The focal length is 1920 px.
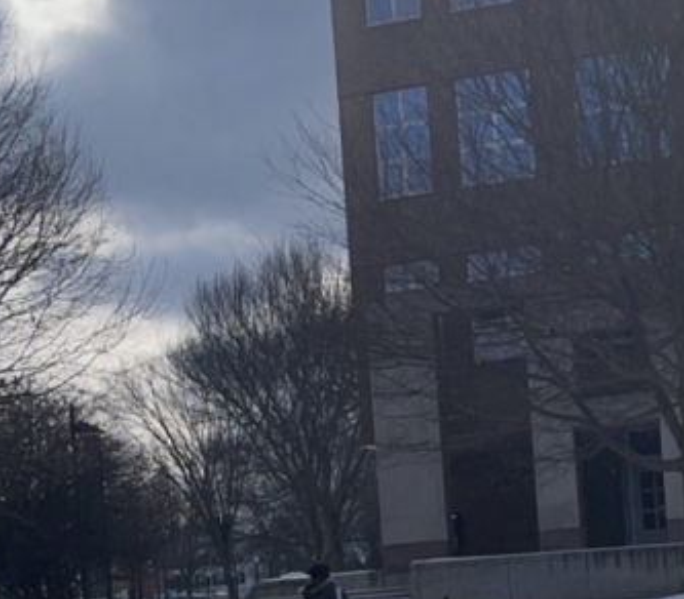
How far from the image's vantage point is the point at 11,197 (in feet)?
95.0

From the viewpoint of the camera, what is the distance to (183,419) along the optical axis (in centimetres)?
7581

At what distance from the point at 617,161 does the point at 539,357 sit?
335 centimetres

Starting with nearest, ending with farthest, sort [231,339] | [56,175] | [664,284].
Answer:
[664,284] → [56,175] → [231,339]

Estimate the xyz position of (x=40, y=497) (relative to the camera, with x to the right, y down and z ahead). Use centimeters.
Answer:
(-926, 608, 5895)

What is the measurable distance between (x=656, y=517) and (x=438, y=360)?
25860mm

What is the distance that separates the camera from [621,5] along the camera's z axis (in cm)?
2391

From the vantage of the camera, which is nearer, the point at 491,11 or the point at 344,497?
the point at 491,11

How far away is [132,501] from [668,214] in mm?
51259

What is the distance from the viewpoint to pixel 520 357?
2695 centimetres

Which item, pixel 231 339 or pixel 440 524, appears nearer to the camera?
pixel 440 524

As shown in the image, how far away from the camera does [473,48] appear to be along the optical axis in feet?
83.4

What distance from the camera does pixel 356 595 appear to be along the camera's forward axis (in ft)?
178

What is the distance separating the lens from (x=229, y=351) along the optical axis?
63.4 metres

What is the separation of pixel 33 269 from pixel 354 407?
1298 inches

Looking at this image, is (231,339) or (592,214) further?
(231,339)

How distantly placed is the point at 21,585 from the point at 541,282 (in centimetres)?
4105

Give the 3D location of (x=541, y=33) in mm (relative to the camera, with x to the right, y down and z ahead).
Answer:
(2518, -3365, 24371)

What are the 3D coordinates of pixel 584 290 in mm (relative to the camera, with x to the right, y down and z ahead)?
(3015, -123, 24248)

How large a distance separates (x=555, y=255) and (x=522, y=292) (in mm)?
957

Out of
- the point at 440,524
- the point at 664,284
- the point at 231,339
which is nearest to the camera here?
the point at 664,284

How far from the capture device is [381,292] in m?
27.0

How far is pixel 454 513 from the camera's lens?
53282 mm
